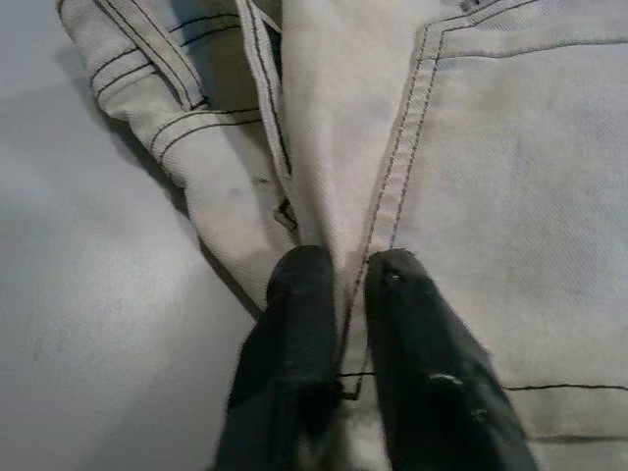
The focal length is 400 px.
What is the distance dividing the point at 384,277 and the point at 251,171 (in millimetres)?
57

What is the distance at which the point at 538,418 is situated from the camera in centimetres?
8.5

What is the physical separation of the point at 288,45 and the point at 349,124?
1.07 inches

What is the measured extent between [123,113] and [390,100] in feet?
0.264

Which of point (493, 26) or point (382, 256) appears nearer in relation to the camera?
point (382, 256)

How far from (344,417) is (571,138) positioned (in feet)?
0.324

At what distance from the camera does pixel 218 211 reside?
0.112 metres

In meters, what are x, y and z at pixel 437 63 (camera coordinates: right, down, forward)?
(0.040, -0.056, 0.130)

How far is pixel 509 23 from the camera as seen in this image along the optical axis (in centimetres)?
14.2

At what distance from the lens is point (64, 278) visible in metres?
0.110

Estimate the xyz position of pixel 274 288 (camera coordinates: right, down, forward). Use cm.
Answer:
(-0.8, 1.1, 7.8)

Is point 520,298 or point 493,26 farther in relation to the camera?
point 493,26

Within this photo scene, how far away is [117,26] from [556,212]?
0.138 m

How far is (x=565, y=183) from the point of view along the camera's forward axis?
0.356 feet

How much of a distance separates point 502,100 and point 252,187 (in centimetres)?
8.1

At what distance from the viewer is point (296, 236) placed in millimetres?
108

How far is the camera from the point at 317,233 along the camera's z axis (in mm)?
100

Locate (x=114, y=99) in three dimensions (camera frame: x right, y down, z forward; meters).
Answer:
(-0.061, -0.041, 0.120)

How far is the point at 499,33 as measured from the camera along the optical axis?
136mm

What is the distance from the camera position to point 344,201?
101 mm
